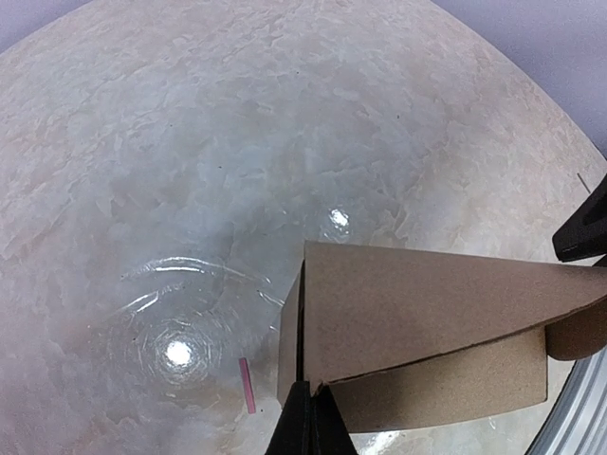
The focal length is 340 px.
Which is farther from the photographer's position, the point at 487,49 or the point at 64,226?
the point at 487,49

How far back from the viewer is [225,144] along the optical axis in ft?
0.831

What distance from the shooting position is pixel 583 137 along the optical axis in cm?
36.1

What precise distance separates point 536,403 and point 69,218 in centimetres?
30.4

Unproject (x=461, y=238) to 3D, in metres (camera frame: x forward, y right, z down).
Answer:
(0.252, 0.127, 0.008)

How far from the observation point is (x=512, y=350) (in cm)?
11.0

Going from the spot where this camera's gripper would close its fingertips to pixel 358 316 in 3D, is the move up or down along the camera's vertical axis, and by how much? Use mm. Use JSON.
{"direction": "up", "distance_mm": 28}

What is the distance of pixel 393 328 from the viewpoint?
3.12 inches

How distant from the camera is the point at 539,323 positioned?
71mm

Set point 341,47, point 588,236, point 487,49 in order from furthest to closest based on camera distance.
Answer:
point 487,49, point 341,47, point 588,236

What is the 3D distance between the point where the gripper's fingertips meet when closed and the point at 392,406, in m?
0.030

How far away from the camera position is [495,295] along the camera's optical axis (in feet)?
0.280

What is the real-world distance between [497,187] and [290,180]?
197mm

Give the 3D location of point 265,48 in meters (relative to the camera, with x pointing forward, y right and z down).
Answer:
(0.310, -0.041, -0.184)

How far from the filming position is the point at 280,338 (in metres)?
0.195

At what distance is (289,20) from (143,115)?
20.7cm

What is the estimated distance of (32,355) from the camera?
16.5 cm

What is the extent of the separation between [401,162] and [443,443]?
0.222 m

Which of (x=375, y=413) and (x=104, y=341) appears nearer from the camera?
(x=375, y=413)

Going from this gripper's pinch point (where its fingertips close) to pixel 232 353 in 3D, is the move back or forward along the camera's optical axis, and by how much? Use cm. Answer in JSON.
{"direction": "forward", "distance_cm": 9.9}

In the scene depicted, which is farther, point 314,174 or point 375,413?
point 314,174

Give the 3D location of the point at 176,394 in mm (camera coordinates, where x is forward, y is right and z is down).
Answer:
(177, -78, 101)

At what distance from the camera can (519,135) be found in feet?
1.061

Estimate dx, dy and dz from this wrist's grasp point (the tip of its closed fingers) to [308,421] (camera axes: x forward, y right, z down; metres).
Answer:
(-0.023, 0.000, -0.004)

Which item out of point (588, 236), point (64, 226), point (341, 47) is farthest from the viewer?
point (341, 47)

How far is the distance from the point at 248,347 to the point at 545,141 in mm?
403

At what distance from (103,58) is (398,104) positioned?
1.023 ft
